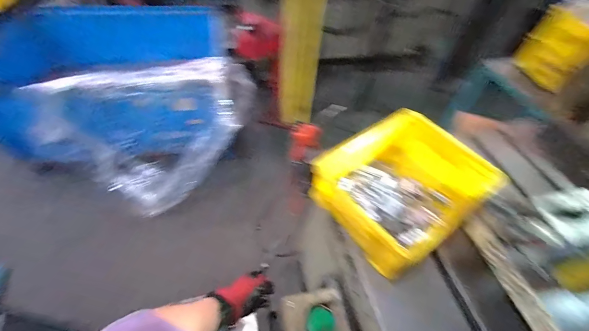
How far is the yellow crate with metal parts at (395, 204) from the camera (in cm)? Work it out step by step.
Edges: (369, 263), (486, 159)
Actual span ≈ 36.7 cm
Span in pixels = √((486 − 369)² + (263 − 159)²) = 157 px
Focal length ≈ 270 px
Distance from the camera = focal length × actual span ÷ span in pixels = 270 × 36.7 ÷ 157 = 63.1 cm
